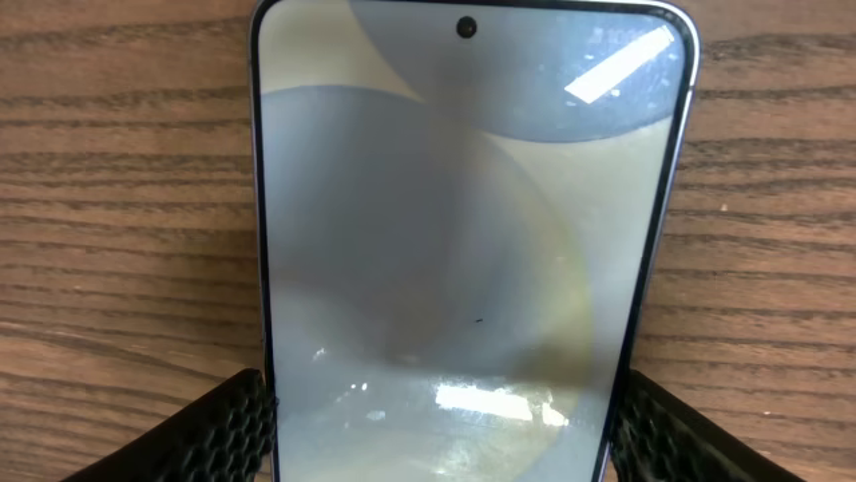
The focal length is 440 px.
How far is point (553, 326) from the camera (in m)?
0.09
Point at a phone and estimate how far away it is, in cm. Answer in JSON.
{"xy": [468, 122], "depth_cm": 7.7}
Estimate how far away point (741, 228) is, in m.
0.09
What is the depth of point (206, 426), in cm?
7.5
